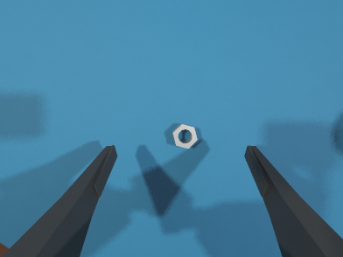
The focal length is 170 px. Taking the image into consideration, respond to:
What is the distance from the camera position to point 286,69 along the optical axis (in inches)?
5.89

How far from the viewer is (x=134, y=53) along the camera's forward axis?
0.14 meters

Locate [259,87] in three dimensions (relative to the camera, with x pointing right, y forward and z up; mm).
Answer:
(84, 151, 39)

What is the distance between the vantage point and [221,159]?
0.16m

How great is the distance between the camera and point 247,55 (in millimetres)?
147

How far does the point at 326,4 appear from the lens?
143mm

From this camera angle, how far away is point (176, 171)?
0.523 ft

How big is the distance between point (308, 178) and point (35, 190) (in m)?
0.25

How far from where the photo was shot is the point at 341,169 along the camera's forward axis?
0.537 ft

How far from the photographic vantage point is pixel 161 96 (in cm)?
15.0

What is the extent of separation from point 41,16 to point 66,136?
0.340 ft

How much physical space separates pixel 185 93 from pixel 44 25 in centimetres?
13.1

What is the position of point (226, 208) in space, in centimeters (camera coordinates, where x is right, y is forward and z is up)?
(5.3, 16.5, -7.6)

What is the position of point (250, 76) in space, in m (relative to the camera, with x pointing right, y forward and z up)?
(0.075, 0.150, 0.049)

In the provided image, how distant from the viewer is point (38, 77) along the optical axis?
0.479 ft
